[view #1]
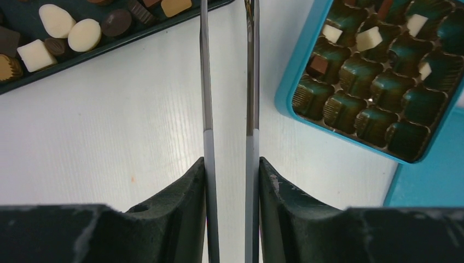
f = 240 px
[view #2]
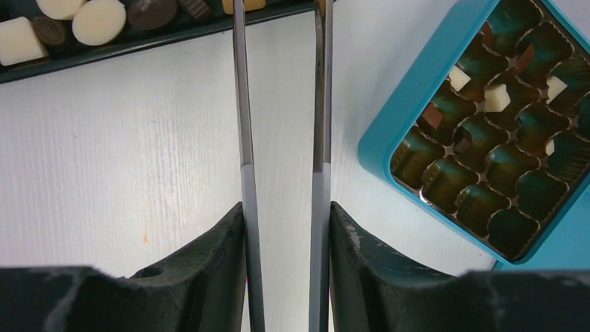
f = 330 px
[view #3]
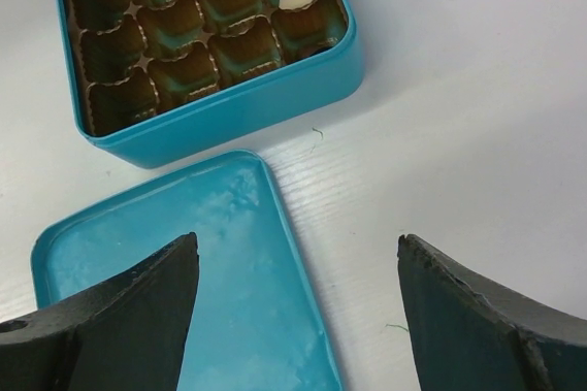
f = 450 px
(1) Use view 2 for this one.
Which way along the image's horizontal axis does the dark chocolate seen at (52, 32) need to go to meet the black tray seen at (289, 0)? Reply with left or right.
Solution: right
